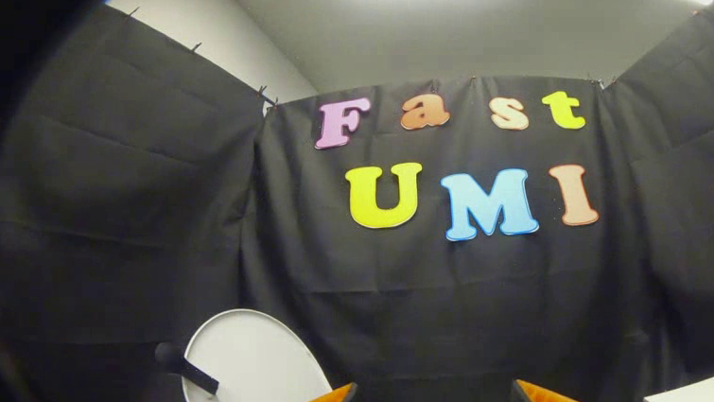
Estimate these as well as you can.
[INFO] additional distance the toilet lid @ (252, 372) beyond the dark handle @ (182, 363): 3.8 inches.
[INFO] depth order the surface at (182, 373) vs the surface at (297, 328) - farther: The surface at (297, 328).
[INFO] the surface at (458, 399) range from camera: 34.1 inches.
[INFO] closer to viewer the surface at (639, 256) vs the surface at (561, 158): The surface at (639, 256).
[INFO] camera depth of the surface at (413, 216): 46.0 inches.
[INFO] point-to-point distance the dark handle @ (182, 363)–the toilet lid @ (252, 372): 5.5 inches.
[INFO] the surface at (297, 328) to the surface at (583, 141) dist: 60.0 inches.
